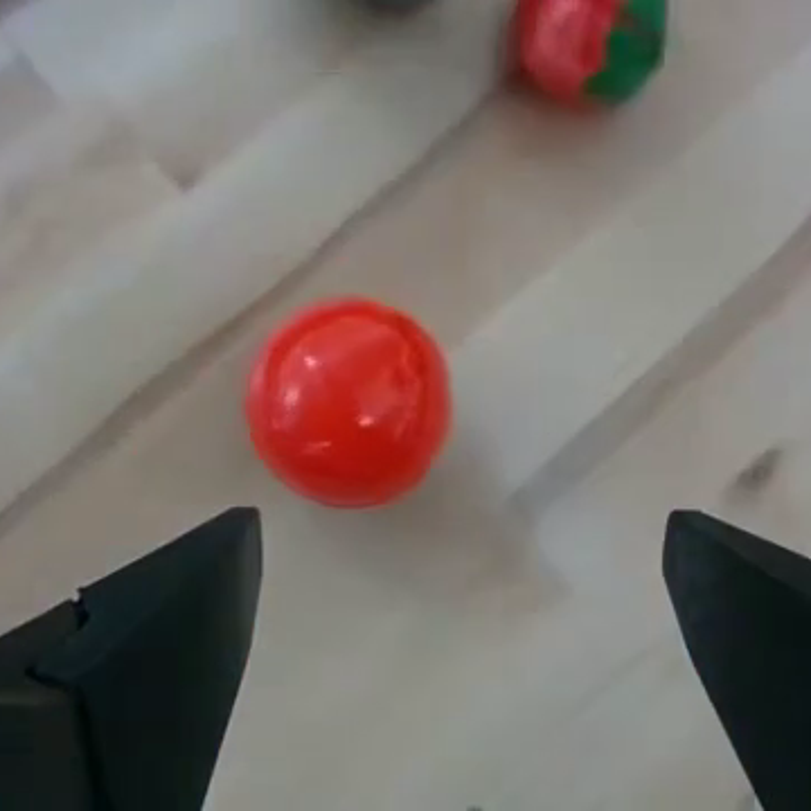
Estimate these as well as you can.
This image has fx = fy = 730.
To push the red pepper-like fruit at (x=586, y=41) away from the red ball at (x=345, y=404), which side of the red pepper-like fruit at (x=586, y=41) does my hand go on, left or right, from the camera's view? left
Looking from the camera, on which side of the red ball at (x=345, y=404) would you fail to find the red pepper-like fruit at (x=586, y=41), right or left? left
